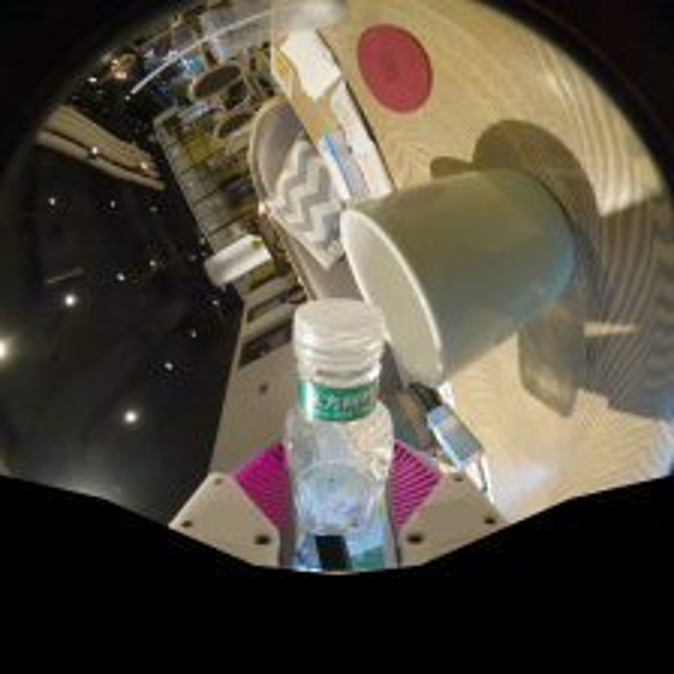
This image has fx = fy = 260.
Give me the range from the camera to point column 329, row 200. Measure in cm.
Roughly 92.6cm
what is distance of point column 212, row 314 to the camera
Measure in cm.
Roughly 490.4cm
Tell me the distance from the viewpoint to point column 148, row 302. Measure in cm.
Roughly 317.0cm
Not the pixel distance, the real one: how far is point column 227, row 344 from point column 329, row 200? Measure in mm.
Roughly 4269mm
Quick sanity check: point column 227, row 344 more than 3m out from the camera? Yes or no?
Yes
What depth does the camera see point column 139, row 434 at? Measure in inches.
Roughly 79.3in
